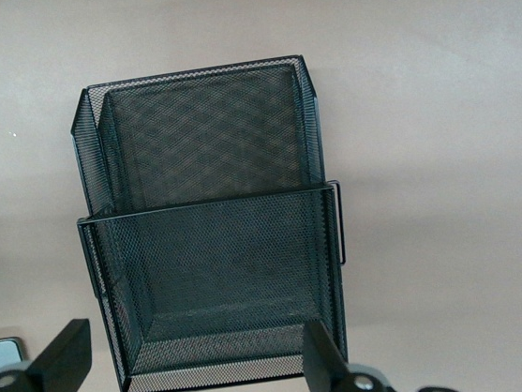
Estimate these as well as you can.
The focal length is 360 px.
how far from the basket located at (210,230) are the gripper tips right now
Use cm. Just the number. 33.8
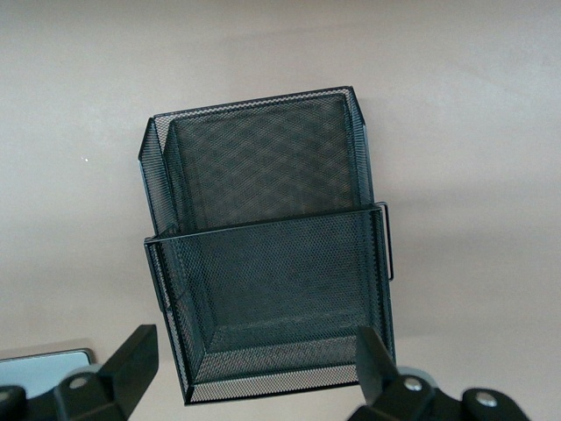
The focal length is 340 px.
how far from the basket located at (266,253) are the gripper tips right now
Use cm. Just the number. 34.1
